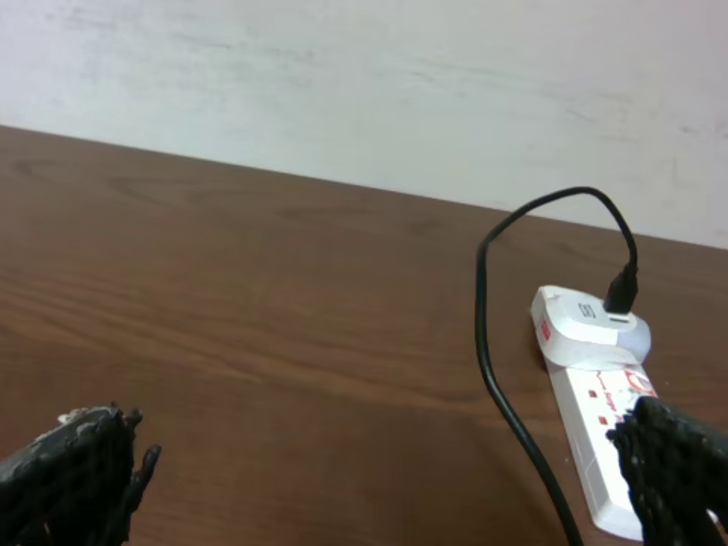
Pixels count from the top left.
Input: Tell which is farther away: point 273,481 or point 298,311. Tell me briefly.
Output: Farther: point 298,311
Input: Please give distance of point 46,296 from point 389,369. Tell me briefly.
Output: approx 10.5 inches
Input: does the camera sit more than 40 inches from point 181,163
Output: Nope
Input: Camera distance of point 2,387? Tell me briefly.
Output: About 11.7 inches from the camera.
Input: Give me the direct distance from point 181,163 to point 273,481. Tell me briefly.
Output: The distance is about 18.6 inches.
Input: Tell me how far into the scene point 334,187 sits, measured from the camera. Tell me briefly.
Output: 23.9 inches from the camera.
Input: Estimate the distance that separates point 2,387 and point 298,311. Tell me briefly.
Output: Close to 7.7 inches.
